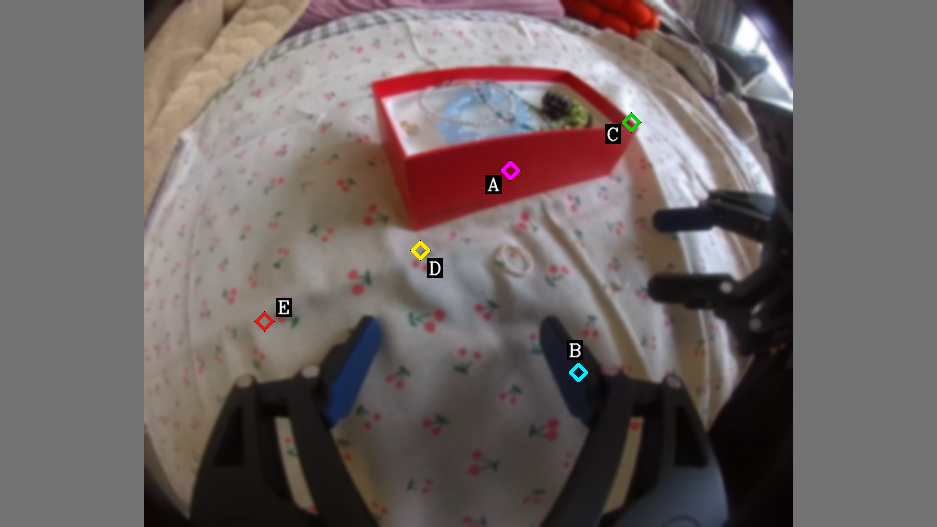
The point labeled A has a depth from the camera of 131 millimeters.
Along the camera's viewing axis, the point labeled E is 100 millimeters out.
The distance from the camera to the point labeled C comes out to 141 millimeters.
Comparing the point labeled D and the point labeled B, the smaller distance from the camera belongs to the point labeled B.
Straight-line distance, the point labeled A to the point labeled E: 161 millimeters.
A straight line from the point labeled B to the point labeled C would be 184 millimeters long.
